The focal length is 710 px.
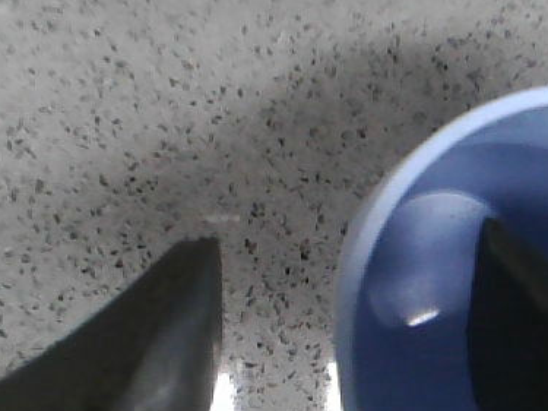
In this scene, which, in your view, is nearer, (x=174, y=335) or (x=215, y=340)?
(x=174, y=335)

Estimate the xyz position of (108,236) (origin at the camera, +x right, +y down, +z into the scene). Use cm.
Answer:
(-4.6, 0.8, 21.3)

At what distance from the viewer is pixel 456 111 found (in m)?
0.210

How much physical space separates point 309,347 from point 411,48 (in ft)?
0.304

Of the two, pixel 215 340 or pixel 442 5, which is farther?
pixel 442 5

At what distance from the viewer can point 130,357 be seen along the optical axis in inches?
3.31

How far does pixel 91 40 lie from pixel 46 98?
21 millimetres

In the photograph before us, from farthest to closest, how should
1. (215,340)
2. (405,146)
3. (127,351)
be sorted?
(405,146) > (215,340) > (127,351)

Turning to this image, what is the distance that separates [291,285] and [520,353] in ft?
0.383

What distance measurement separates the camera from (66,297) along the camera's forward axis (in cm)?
21.3

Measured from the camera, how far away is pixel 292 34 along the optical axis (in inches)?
8.35

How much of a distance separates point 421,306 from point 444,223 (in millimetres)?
25

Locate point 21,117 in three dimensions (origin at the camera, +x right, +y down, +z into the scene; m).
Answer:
(-0.072, -0.026, 0.214)

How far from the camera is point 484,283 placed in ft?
0.370

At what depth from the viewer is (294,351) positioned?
211mm

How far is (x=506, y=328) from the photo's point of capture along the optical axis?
0.103 meters

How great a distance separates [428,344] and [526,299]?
0.380 feet

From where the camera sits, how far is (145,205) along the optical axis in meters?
0.213

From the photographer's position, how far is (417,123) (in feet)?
0.692

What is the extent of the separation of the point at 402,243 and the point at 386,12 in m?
0.070

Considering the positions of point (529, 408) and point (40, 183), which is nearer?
point (529, 408)

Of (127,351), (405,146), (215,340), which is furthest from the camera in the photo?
(405,146)

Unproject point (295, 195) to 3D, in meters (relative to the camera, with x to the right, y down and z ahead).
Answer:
(0.006, -0.003, 0.212)
